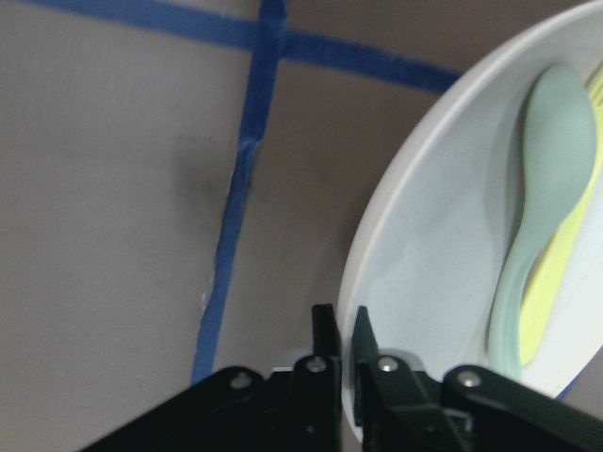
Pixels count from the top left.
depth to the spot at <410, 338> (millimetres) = 184
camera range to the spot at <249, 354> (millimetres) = 227
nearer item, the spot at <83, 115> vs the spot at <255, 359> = spot at <83, 115>
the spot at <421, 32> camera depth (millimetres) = 171
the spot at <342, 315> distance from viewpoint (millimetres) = 140
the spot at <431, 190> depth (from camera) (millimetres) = 158
